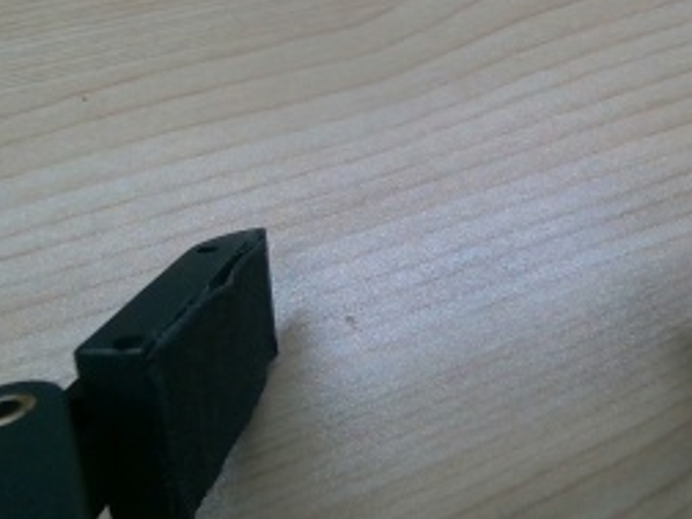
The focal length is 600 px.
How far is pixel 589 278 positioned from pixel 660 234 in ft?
0.059

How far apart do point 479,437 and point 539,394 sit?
1.3cm

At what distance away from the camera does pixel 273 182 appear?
0.126m

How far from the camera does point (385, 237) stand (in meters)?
0.117

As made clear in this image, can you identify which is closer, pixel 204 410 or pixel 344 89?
pixel 204 410

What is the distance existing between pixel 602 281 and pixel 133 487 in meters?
0.083

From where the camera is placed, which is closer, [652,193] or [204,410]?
[204,410]

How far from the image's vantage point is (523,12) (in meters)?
0.139

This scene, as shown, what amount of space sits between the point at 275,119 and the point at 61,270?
0.051 meters

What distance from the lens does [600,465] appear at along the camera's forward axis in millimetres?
93

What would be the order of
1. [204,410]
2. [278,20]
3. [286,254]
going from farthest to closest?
[278,20] > [286,254] > [204,410]

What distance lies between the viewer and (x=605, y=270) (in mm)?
108

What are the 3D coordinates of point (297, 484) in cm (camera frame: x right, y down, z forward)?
(-0.7, 3.6, 9.9)

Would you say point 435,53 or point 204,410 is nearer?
point 204,410

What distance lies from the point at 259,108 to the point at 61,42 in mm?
54

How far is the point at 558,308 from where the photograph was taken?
0.347 ft

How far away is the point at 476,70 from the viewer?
0.435ft

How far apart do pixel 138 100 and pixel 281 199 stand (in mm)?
44

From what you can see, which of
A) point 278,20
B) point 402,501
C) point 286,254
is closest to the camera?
point 402,501

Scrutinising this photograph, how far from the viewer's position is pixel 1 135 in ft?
0.458

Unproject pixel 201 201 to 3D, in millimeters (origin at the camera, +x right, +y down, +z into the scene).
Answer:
(-28, -12, 126)

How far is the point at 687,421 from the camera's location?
94 millimetres

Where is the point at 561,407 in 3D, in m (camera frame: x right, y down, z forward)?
(0.037, 0.025, 0.098)
